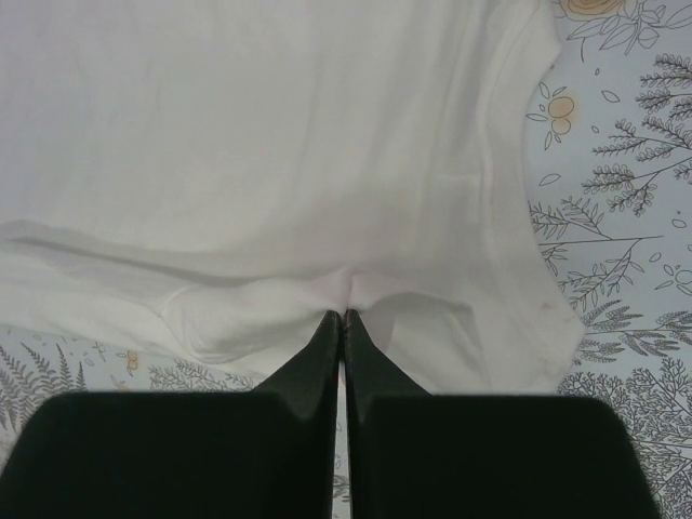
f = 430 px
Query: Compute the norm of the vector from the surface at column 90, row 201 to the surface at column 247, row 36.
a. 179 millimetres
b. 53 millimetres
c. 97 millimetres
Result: a
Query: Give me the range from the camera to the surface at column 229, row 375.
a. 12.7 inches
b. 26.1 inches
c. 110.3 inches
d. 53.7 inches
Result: a
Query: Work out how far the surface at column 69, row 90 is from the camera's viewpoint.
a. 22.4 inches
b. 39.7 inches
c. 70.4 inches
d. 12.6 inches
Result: d
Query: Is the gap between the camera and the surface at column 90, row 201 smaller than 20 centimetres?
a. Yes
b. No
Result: b
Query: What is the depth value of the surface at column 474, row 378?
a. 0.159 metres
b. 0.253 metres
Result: b
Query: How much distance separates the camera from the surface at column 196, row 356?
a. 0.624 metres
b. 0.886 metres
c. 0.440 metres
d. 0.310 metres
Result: d
